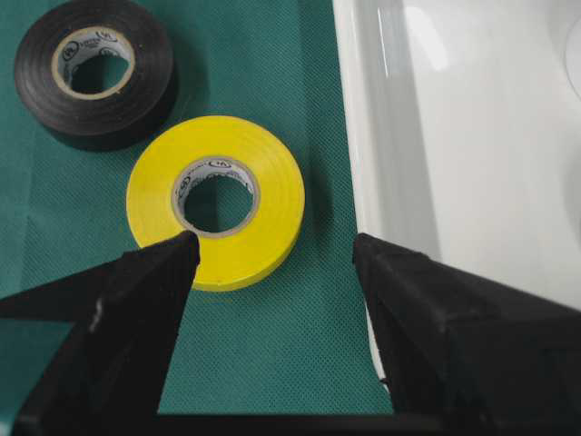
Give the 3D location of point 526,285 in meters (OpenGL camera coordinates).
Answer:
(0.103, -0.025, -0.253)

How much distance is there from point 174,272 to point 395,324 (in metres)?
0.051

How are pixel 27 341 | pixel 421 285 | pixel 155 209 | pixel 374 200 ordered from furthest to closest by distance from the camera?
pixel 155 209 → pixel 374 200 → pixel 421 285 → pixel 27 341

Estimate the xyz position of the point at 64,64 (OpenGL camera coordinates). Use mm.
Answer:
(-101, 74, -268)

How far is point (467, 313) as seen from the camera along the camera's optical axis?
93 millimetres

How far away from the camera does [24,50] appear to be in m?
0.261

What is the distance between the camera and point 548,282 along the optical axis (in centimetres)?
25.3

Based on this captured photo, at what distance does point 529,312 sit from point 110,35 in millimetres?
232

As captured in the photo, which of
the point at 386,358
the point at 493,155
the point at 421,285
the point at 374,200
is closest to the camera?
the point at 421,285

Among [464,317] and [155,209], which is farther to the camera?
[155,209]

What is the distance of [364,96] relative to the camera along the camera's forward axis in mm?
228

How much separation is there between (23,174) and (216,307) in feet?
0.350

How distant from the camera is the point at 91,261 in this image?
0.254 metres

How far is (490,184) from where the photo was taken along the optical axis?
0.265 m

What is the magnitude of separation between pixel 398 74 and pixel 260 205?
0.321 feet

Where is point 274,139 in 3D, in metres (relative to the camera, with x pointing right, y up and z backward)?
(-0.005, 0.037, -0.251)

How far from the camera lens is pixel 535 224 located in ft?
0.854

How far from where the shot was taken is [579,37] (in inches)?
11.31

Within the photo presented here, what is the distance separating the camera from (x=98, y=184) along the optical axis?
0.264 meters

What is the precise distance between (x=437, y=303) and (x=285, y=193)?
0.151m

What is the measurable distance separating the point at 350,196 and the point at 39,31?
158mm

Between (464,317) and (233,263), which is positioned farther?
(233,263)

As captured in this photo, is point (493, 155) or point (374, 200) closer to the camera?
point (374, 200)
